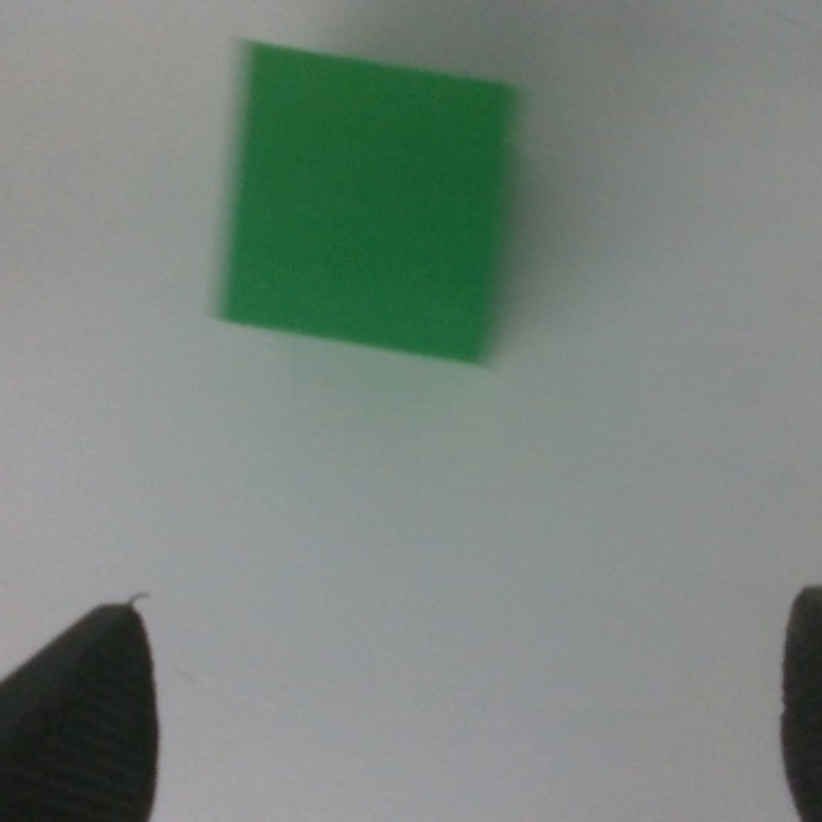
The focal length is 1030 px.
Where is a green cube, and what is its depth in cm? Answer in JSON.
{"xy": [368, 202], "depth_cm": 18.6}
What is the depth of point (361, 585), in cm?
23.7
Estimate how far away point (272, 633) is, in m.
0.238
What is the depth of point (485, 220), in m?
0.188
